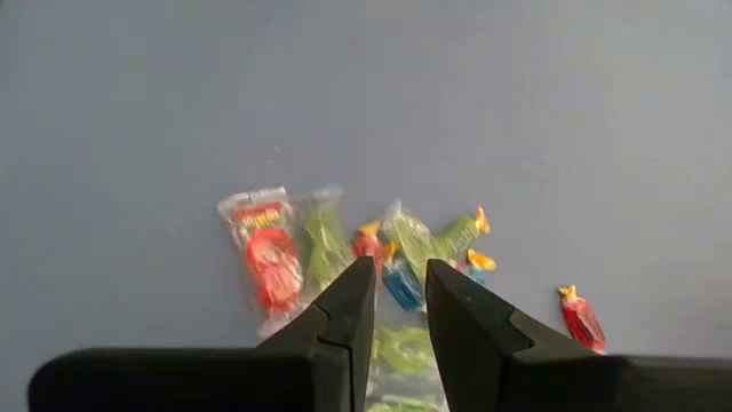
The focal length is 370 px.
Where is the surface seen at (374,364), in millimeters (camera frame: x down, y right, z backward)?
(80, 3, -189)

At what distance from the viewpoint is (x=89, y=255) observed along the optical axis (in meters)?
0.170

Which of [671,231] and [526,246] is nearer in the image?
[526,246]

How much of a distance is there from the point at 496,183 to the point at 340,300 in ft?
0.699

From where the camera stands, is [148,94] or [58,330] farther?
[148,94]

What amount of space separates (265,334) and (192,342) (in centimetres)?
3.3

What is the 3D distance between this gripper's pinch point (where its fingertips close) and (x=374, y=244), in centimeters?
10.0

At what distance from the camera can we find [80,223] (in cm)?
17.3

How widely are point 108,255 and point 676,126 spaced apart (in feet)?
1.534

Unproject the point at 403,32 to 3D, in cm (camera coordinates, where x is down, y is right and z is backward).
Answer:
(-13.3, 2.6, -27.9)

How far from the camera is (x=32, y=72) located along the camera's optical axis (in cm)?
18.8

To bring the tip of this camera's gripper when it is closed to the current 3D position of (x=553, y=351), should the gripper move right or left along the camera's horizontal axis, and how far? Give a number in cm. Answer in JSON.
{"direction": "right", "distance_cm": 1.8}

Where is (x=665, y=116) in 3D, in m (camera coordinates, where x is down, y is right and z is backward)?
(-0.089, 0.286, -0.352)

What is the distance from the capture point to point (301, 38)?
24.8 cm

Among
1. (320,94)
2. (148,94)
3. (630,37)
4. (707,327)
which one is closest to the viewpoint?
(148,94)

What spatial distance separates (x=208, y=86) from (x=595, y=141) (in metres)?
0.300

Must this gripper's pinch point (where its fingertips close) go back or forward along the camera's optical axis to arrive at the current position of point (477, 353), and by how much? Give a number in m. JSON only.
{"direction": "back", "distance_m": 0.041}

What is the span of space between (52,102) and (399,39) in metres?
0.218

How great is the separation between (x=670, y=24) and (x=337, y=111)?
41.8 cm

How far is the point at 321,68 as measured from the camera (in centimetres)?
24.6

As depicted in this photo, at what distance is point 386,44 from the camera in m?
0.271

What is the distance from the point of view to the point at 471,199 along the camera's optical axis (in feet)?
0.821

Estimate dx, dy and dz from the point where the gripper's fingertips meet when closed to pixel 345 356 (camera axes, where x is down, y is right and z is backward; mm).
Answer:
(3, -14, 55)

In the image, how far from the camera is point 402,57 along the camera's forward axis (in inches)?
10.67

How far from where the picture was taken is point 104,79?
198 millimetres

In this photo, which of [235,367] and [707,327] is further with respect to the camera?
[707,327]

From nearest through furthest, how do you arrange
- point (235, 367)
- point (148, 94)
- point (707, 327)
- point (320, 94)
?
point (235, 367) → point (148, 94) → point (320, 94) → point (707, 327)
